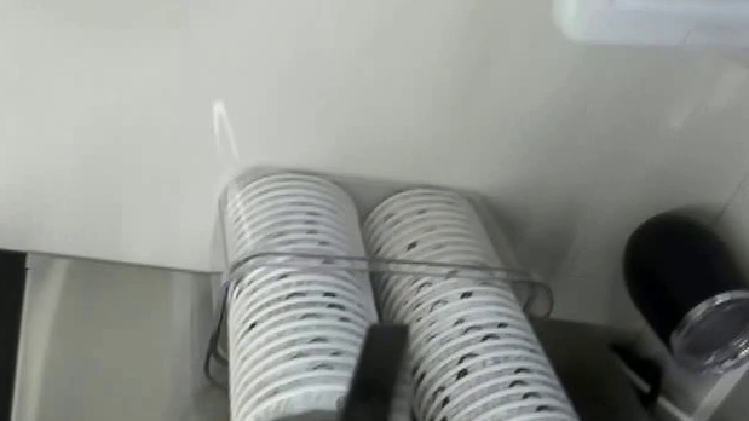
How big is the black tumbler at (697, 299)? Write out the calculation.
Real size ~ 13.1 cm
Edges: (643, 224), (744, 364)
Size in the image = sqrt((744 - 643)**2 + (364 - 224)**2) = 173 px
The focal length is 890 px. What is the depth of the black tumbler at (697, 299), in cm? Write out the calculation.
Depth = focal length * real size / size in the image = 890 * 13.1 / 173 = 67.4 cm
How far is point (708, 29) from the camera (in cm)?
44.7
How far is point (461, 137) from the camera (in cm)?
60.9
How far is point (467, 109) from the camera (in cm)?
59.5
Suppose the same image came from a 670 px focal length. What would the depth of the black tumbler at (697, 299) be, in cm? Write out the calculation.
Depth = focal length * real size / size in the image = 670 * 13.1 / 173 = 50.7 cm
